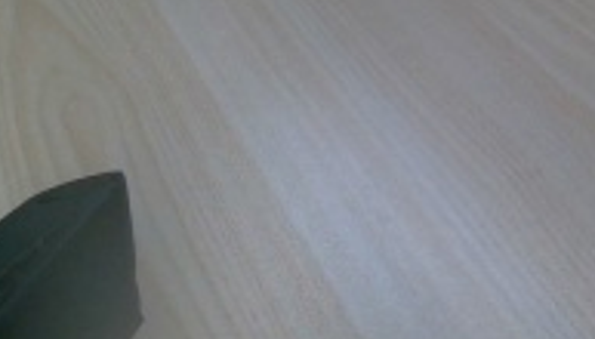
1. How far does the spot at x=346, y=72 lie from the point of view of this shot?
approximately 188 millimetres
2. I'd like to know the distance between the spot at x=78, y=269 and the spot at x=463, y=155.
approximately 107 millimetres
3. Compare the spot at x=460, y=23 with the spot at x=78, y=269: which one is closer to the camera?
the spot at x=78, y=269
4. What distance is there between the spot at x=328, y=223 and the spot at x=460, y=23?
approximately 74 millimetres
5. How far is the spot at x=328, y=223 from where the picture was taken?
approximately 163 millimetres
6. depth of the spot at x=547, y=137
approximately 164 millimetres
